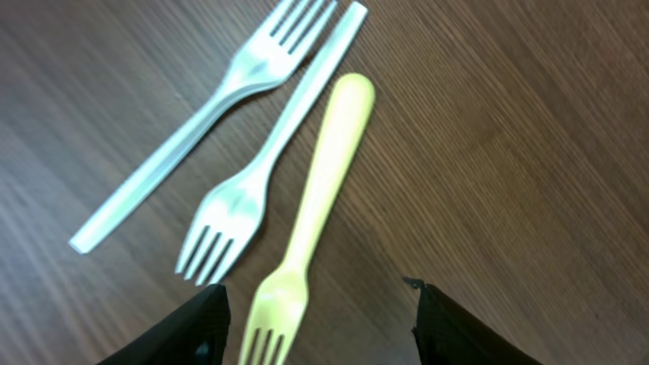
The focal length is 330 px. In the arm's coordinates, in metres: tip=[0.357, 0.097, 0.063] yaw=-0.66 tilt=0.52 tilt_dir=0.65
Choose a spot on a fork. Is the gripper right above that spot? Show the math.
Fork: at (265, 62)
Going straight down, the gripper lands at: (302, 257)
Offset right in the picture: about -0.021 m
Offset up in the picture: about 0.099 m
Picture right, in the arm's axes = (cos(yaw), sin(yaw)) = (cos(-0.66), sin(-0.66)) = (0.790, -0.613)
Picture up, in the arm's axes = (-sin(yaw), cos(yaw)) = (0.613, 0.790)
Move = offset right * picture right + offset up * picture up = -0.021 * (0.790, -0.613) + 0.099 * (0.613, 0.790) = (0.044, 0.091) m
Goal = tip + move = (0.357, 0.097) + (0.044, 0.091) = (0.401, 0.188) m
Distance to move = sqrt(0.044^2 + 0.091^2) = 0.101 m
Lined up (within 0.02 m)? 0.101 >= 0.02, so no
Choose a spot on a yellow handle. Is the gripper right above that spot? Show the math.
Yellow handle: at (348, 112)
Going straight down, the gripper lands at: (302, 257)
Offset right in the picture: about 0.022 m
Offset up in the picture: about 0.074 m
Picture right, in the arm's axes = (cos(yaw), sin(yaw)) = (cos(-0.66), sin(-0.66)) = (0.790, -0.613)
Picture up, in the arm's axes = (-sin(yaw), cos(yaw)) = (0.613, 0.790)
Move = offset right * picture right + offset up * picture up = 0.022 * (0.790, -0.613) + 0.074 * (0.613, 0.790) = (0.063, 0.045) m
Goal = tip + move = (0.357, 0.097) + (0.063, 0.045) = (0.420, 0.142) m
Distance to move = sqrt(0.063^2 + 0.045^2) = 0.077 m
Lined up (within 0.02 m)? 0.077 >= 0.02, so no
